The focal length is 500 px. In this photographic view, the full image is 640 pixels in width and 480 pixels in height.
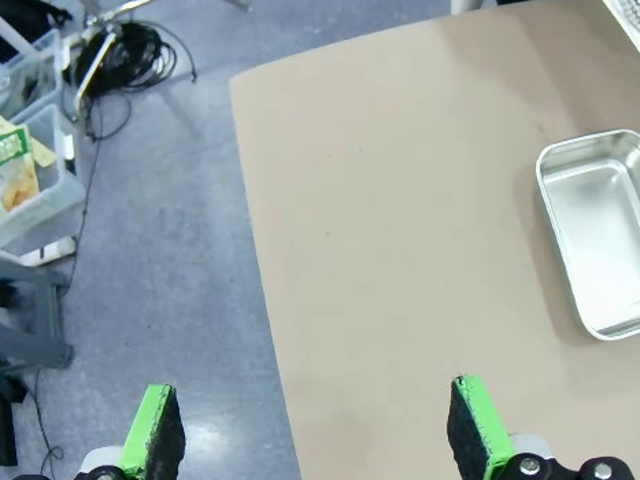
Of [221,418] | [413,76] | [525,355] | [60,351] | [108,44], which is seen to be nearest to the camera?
[525,355]

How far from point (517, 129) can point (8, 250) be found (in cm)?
184.3

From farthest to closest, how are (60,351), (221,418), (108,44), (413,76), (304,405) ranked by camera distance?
(108,44) > (60,351) > (221,418) > (413,76) > (304,405)

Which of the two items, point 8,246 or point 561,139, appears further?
point 8,246

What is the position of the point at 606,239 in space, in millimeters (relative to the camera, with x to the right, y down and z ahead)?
(280, -3, 434)

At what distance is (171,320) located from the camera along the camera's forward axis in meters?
1.443

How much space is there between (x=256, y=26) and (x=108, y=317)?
1114 mm

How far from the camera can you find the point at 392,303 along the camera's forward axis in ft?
1.534

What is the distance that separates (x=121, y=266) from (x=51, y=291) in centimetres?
27.9

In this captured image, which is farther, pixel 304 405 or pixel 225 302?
pixel 225 302

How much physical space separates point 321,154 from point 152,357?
1.132 metres

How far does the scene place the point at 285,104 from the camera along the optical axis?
54.5 centimetres

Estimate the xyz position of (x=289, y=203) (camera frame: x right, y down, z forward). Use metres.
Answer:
(-0.031, -0.038, 0.513)

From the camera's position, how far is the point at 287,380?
18.44 inches

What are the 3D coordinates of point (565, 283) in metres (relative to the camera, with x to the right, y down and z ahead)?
(0.235, 0.040, 0.437)

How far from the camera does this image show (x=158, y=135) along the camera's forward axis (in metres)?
1.633

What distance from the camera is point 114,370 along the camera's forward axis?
4.753 ft

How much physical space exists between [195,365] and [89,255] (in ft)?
1.836

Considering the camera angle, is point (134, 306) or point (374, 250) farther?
point (134, 306)

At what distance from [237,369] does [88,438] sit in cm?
59.9

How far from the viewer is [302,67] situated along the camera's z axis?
0.554m

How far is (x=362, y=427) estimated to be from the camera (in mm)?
445

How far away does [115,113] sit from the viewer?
1.710 metres
